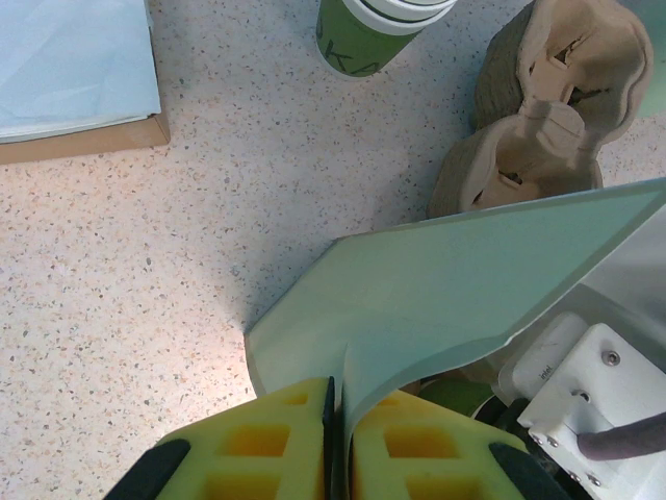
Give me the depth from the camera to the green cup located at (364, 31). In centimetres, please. 25.9 cm
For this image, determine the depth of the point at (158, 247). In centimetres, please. 30.6 cm
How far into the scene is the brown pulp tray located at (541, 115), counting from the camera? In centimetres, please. 27.9 cm
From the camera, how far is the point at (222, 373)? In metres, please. 0.314 m
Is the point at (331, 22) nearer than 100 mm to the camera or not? nope
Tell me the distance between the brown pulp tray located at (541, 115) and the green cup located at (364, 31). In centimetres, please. 13.5 cm
